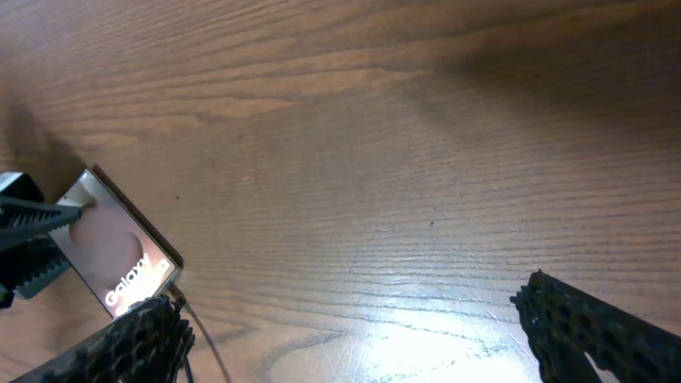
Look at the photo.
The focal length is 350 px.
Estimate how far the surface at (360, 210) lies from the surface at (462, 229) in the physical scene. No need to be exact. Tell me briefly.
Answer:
~7 cm
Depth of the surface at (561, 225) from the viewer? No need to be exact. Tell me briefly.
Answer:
Somewhere near 20 cm.
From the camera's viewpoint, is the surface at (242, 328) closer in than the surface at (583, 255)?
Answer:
no
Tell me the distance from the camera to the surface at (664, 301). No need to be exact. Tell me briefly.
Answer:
Roughly 18 cm from the viewpoint.
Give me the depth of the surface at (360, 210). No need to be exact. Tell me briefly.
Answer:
Close to 25 cm.
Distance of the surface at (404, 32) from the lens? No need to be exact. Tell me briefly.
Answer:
Around 24 cm.
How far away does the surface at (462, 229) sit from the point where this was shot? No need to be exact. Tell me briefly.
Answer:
Depth: 22 cm.
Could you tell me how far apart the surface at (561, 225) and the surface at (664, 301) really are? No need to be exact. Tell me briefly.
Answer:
Roughly 6 cm.
